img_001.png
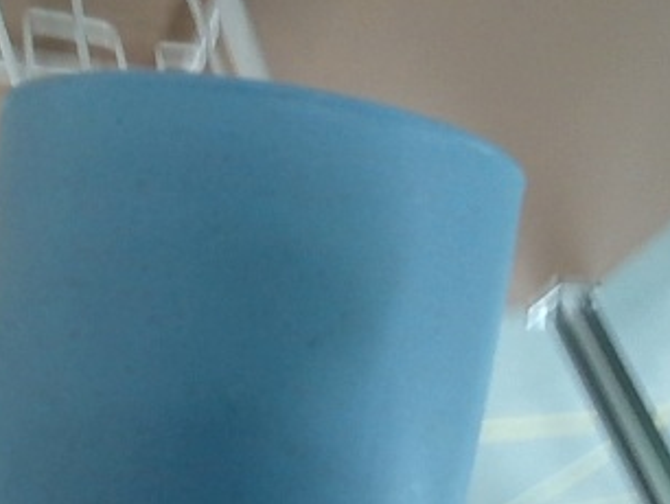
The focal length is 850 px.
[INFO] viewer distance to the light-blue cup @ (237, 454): 8.7 centimeters
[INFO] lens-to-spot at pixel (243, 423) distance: 8.7 centimeters
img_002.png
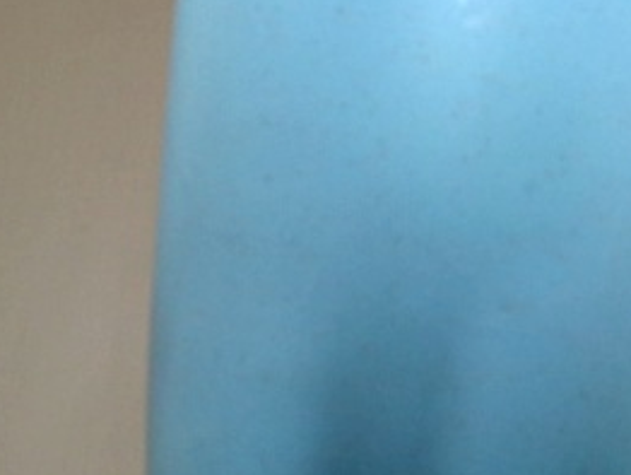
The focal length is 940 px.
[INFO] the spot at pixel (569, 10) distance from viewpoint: 8.3 centimeters
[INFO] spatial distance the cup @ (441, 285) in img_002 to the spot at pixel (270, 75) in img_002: 2.6 centimeters
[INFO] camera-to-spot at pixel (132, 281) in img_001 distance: 8.5 centimeters
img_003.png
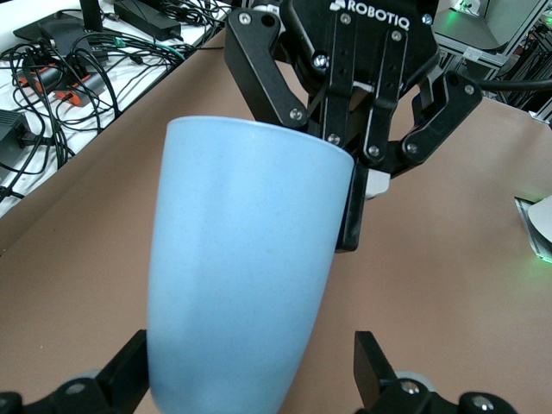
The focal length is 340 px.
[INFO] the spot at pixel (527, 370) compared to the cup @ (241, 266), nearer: the cup @ (241, 266)
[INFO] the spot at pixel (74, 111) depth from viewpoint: 66.5 centimeters
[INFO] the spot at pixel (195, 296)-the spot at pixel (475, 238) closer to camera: the spot at pixel (195, 296)
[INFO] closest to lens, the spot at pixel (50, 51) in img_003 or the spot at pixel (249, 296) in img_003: the spot at pixel (249, 296) in img_003
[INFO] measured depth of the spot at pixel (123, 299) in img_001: 8.5 centimeters
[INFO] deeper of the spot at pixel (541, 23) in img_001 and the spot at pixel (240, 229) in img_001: the spot at pixel (541, 23) in img_001
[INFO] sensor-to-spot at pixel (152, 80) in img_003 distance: 80.1 centimeters
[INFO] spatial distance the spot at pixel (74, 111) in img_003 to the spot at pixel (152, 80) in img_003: 20.7 centimeters
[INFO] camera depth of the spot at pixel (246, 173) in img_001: 8.4 centimeters
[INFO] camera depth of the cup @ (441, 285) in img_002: 9.0 centimeters
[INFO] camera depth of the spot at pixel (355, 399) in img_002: 9.4 centimeters
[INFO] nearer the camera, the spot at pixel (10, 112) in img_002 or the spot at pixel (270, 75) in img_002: the spot at pixel (270, 75) in img_002
